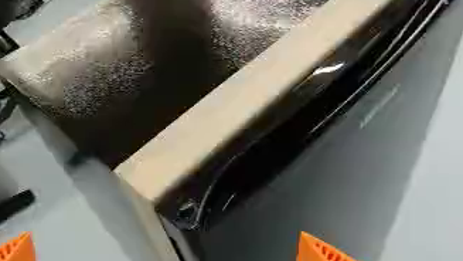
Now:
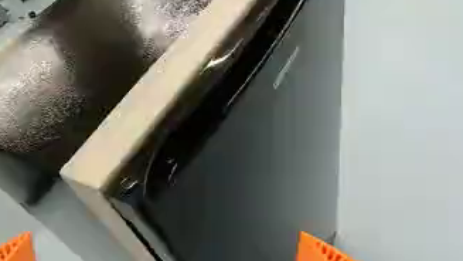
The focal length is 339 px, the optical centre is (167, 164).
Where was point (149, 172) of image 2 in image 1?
[207, 197]
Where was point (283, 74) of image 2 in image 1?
[374, 113]
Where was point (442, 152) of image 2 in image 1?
out of view
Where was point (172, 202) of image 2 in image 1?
[223, 233]
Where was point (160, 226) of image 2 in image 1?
[205, 254]
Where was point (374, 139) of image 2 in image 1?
[443, 185]
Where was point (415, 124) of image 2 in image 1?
out of view
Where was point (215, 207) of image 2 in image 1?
[264, 242]
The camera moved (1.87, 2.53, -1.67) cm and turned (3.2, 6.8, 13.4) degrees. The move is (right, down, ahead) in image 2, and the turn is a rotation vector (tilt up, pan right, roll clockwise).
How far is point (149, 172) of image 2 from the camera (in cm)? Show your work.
Same point in image 1: (207, 197)
Lens distortion: small
Without the rotation = (207, 197) rotated by (-3.2, -6.8, -13.4) degrees = (176, 210)
Disparity in y = 210 - 172 = 38 px
Pixels from centre = 210 - 164 = 46 px
Depth = (focal length · move down - pixels from centre · move ahead) / disparity = (339 · 2.53 - 46 · (-1.67)) / 38 = (857.67 - (-76.82)) / 38 = 934.49 / 38 = 24.6 cm
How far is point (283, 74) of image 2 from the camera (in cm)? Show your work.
Same point in image 1: (374, 113)
Lens distortion: small
Without the rotation = (374, 113) rotated by (-3.2, -6.8, -13.4) degrees = (307, 96)
Disparity in x = 307 - 283 = 24 px
Pixels from centre = 307 - 167 = 140 px
Depth = (focal length · move right - pixels from centre · move ahead) / disparity = (339 · 1.87 - 140 · (-1.67)) / 24 = (633.93 - (-233.8)) / 24 = 867.73 / 24 = 36.2 cm
